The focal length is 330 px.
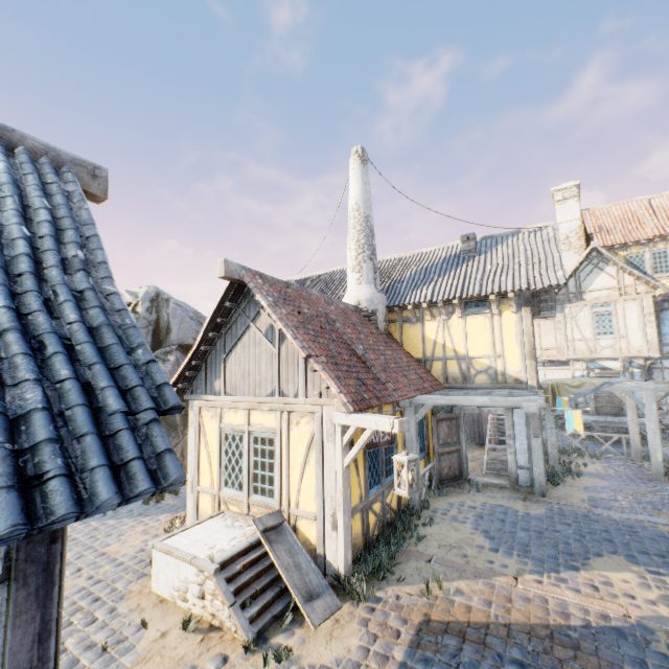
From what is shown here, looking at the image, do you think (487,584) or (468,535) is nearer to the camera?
(487,584)

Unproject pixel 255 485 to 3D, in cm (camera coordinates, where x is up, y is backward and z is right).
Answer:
(-307, -680, -160)

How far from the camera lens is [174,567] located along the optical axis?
5.43m

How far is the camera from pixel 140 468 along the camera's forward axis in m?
1.89

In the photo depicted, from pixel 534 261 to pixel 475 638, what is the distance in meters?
10.1

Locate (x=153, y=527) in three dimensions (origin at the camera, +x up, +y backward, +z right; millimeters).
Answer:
(-4622, -8016, -4346)

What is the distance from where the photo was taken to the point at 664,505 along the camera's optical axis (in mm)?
8609

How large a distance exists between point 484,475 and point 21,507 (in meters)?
12.5

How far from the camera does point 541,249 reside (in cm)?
1118

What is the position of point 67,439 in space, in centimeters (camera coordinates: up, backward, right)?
(-56, -179, -143)

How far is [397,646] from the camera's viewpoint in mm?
4402

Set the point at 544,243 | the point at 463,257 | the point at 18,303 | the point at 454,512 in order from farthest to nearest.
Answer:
the point at 463,257
the point at 544,243
the point at 454,512
the point at 18,303

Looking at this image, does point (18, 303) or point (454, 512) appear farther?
point (454, 512)

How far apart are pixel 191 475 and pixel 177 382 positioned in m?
2.21

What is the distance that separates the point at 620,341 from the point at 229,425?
19571 mm

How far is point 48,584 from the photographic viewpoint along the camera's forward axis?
2.19 m

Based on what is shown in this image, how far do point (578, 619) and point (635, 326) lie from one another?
1723cm

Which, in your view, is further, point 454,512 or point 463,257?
point 463,257

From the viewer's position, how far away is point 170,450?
2098 millimetres

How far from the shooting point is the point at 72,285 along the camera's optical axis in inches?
102

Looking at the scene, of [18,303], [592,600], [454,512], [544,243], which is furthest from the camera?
[544,243]

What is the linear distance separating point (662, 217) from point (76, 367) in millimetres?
25168

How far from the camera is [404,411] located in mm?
8891
